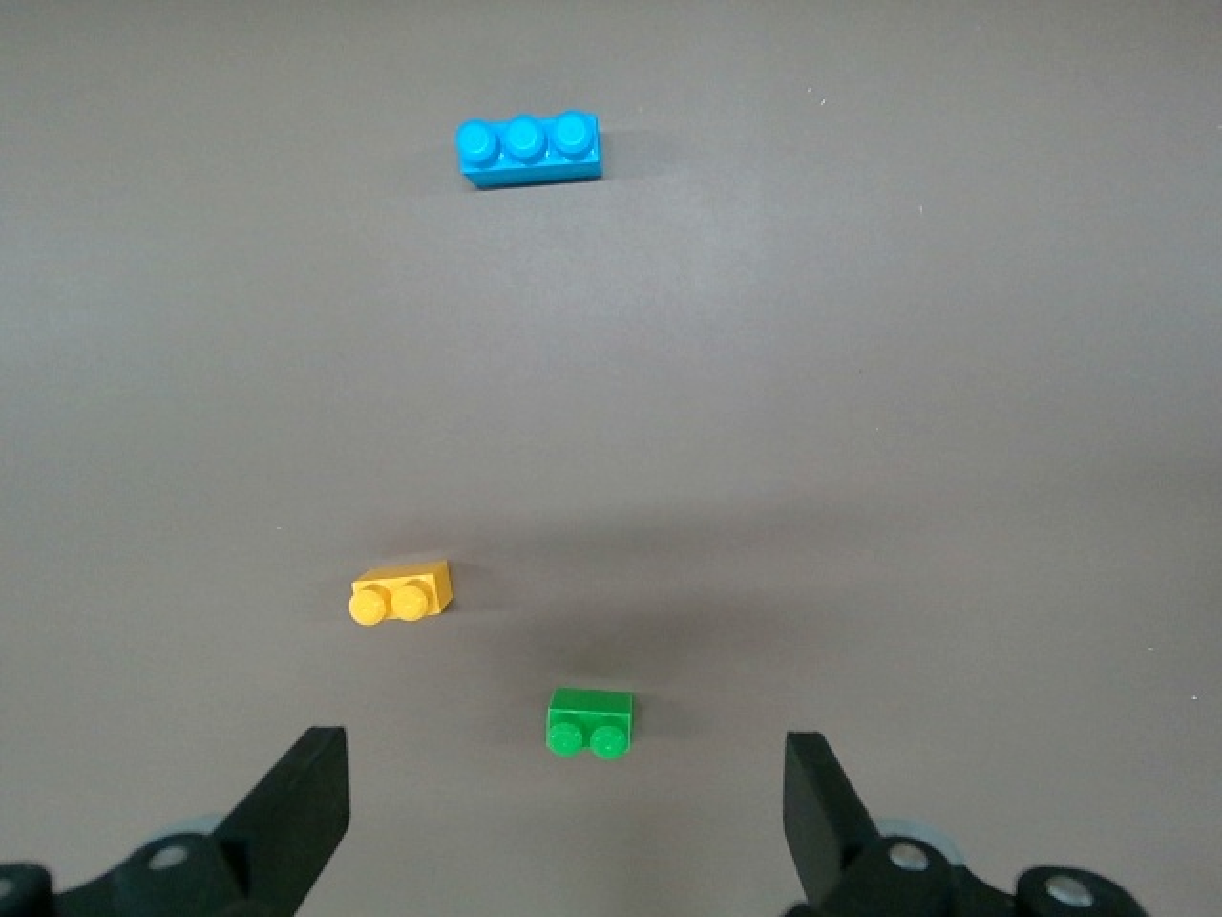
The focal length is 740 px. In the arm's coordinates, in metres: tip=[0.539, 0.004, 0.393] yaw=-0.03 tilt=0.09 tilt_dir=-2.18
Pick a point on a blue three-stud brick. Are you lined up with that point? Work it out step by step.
Blue three-stud brick: pixel (524, 151)
Spot straight below the gripper: (630, 461)
Error right in the picture: about -0.064 m
Error up in the picture: about 0.213 m
Picture right, in the arm's axes = (cos(yaw), sin(yaw)) = (cos(-0.03), sin(-0.03)) = (1.000, -0.030)
Picture up, in the arm's axes = (-sin(yaw), cos(yaw)) = (0.030, 1.000)
Move = error right * picture right + error up * picture up = -0.064 * (1.000, -0.030) + 0.213 * (0.030, 1.000) = (-0.058, 0.215) m
Goal = tip + move = (0.539, 0.004) + (-0.058, 0.215) = (0.481, 0.219) m
Distance to move = sqrt((-0.058)^2 + 0.215^2) = 0.223 m
Lined up (within 0.02 m)? 0.223 >= 0.02, so no
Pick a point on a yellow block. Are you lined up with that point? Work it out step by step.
Yellow block: pixel (409, 593)
Spot straight below the gripper: (630, 461)
Error right in the picture: about -0.156 m
Error up in the picture: about -0.084 m
Picture right, in the arm's axes = (cos(yaw), sin(yaw)) = (cos(-0.03), sin(-0.03)) = (1.000, -0.030)
Picture up, in the arm's axes = (-sin(yaw), cos(yaw)) = (0.030, 1.000)
Move = error right * picture right + error up * picture up = -0.156 * (1.000, -0.030) + (-0.084) * (0.030, 1.000) = (-0.159, -0.079) m
Goal = tip + move = (0.539, 0.004) + (-0.159, -0.079) = (0.380, -0.075) m
Distance to move = sqrt((-0.159)^2 + (-0.079)^2) = 0.178 m
Lined up (within 0.02 m)? 0.178 >= 0.02, so no
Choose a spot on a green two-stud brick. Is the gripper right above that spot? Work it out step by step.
Green two-stud brick: pixel (592, 721)
Spot straight below the gripper: (630, 461)
Error right in the picture: about -0.029 m
Error up in the picture: about -0.186 m
Picture right, in the arm's axes = (cos(yaw), sin(yaw)) = (cos(-0.03), sin(-0.03)) = (1.000, -0.030)
Picture up, in the arm's axes = (-sin(yaw), cos(yaw)) = (0.030, 1.000)
Move = error right * picture right + error up * picture up = -0.029 * (1.000, -0.030) + (-0.186) * (0.030, 1.000) = (-0.035, -0.185) m
Goal = tip + move = (0.539, 0.004) + (-0.035, -0.185) = (0.504, -0.181) m
Distance to move = sqrt((-0.035)^2 + (-0.185)^2) = 0.188 m
Lined up (within 0.02 m)? 0.188 >= 0.02, so no
